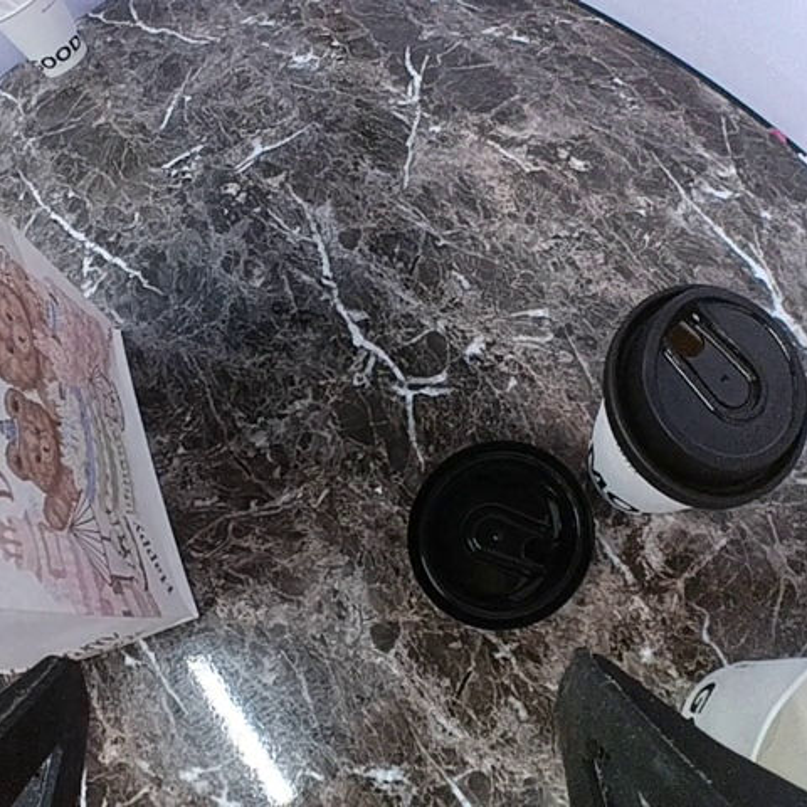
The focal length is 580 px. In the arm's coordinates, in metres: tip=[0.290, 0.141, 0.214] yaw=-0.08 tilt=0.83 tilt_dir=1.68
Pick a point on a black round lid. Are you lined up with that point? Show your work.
Black round lid: at (501, 522)
Going straight down, the gripper lands at: (406, 643)
Offset right in the picture: about 0.051 m
Offset up in the picture: about 0.058 m
Picture right, in the arm's axes = (cos(yaw), sin(yaw)) = (cos(-0.08), sin(-0.08)) = (0.997, -0.080)
Picture up, in the arm's axes = (-sin(yaw), cos(yaw)) = (0.080, 0.997)
Move = offset right * picture right + offset up * picture up = 0.051 * (0.997, -0.080) + 0.058 * (0.080, 0.997) = (0.055, 0.054) m
Target = tip + move = (0.290, 0.141) + (0.055, 0.054) = (0.345, 0.195) m
Length of the move = sqrt(0.055^2 + 0.054^2) = 0.077 m
Lined up (within 0.02 m)? 0.077 >= 0.02, so no
